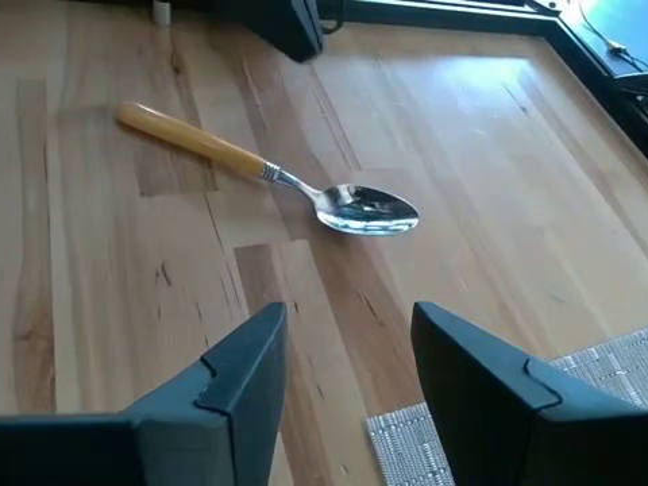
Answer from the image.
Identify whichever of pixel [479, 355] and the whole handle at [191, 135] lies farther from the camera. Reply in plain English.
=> For pixel [479, 355] versus the whole handle at [191, 135], the deeper object is the whole handle at [191, 135].
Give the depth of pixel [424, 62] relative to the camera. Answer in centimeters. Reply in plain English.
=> Along the camera's viewing axis, pixel [424, 62] is 40 centimeters out.
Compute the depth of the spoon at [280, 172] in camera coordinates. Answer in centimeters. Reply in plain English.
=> Seen from the camera, the spoon at [280, 172] lies at a depth of 26 centimeters.
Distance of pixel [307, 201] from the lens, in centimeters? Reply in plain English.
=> The depth of pixel [307, 201] is 27 centimeters.
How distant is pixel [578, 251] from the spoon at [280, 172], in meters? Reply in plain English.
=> A string stretched from the spoon at [280, 172] to pixel [578, 251] would measure 0.22 meters.
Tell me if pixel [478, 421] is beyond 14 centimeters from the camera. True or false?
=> false
